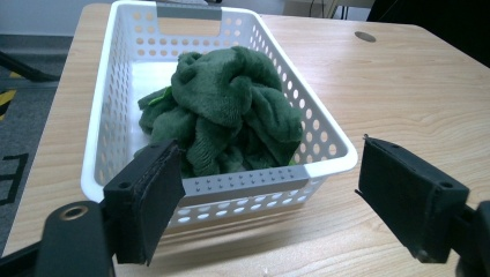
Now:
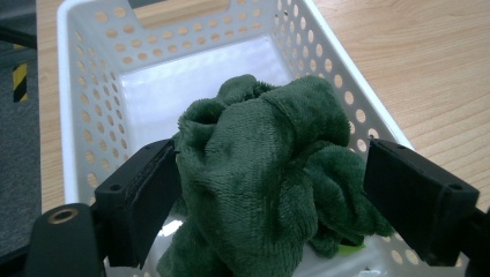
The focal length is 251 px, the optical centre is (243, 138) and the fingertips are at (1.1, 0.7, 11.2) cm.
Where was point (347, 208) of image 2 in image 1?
[273, 117]
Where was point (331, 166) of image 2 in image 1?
[266, 94]
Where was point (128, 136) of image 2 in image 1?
[130, 96]
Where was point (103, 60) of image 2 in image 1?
[126, 45]
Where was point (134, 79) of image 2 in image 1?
[141, 66]
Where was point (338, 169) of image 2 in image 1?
[269, 96]
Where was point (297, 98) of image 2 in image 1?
[251, 51]
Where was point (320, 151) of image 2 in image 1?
[261, 87]
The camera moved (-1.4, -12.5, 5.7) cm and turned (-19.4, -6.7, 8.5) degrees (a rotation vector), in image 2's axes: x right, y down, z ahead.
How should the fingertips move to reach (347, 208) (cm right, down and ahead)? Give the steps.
In image 1: (273, 117)
Lens distortion: small
Corrected for the turn = (273, 117) rotated by (19.4, 6.7, -8.5) degrees = (297, 17)
Disparity in y = 17 - 208 = -191 px
Pixels from centre = 17 - 138 = -121 px
Depth = (focal length × move down - pixels from centre × move ahead) / disparity = (251 × (-12.5) - (-121) × 5.7) / (-191) = (-3137.5 - (-689.7)) / (-191) = -2447.8 / (-191) = 12.8 cm
Right of the camera = (x - centre x) × depth / focal length = (347 - 243) × 12.8 / 251 = 5.3 cm
Down from the camera = (y - centre y) × depth / focal length = (208 - 138) × 12.8 / 251 = 3.6 cm
From the fingertips = (right, down, depth) - fingertips = (5.3, 3.6, 12.8) - (1.1, 0.7, 11.2) = (4.2, 2.9, 1.6) cm
Would closing now pinch that exact spot? no
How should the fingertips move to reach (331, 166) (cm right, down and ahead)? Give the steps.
In image 1: (266, 94)
Lens distortion: small
Corrected for the turn = (266, 94) rotated by (19.4, 6.7, -8.5) degrees = (287, -11)
Disparity in y = -11 - 166 = -177 px
Pixels from centre = -11 - 138 = -149 px
Depth = (focal length × move down - pixels from centre × move ahead) / disparity = (251 × (-12.5) - (-149) × 5.7) / (-177) = (-3137.5 - (-849.3)) / (-177) = -2288.2 / (-177) = 12.9 cm
Right of the camera = (x - centre x) × depth / focal length = (331 - 243) × 12.9 / 251 = 4.5 cm
Down from the camera = (y - centre y) × depth / focal length = (166 - 138) × 12.9 / 251 = 1.4 cm
From the fingertips = (right, down, depth) - fingertips = (4.5, 1.4, 12.9) - (1.1, 0.7, 11.2) = (3.4, 0.7, 1.7) cm
Would closing now pinch that exact spot? maybe
